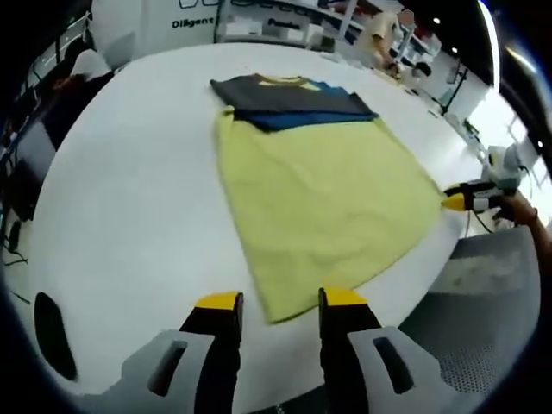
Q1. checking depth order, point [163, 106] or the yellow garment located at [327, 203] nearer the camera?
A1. the yellow garment located at [327, 203]

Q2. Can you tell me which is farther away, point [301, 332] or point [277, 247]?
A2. point [277, 247]

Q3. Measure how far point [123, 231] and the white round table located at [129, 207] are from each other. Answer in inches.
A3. 1.0 inches

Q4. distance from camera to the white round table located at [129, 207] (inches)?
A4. 5.3 inches

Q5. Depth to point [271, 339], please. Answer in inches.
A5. 4.2 inches

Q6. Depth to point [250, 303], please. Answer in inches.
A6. 4.7 inches

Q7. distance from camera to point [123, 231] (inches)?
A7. 4.8 inches

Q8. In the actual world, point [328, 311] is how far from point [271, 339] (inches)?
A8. 2.3 inches

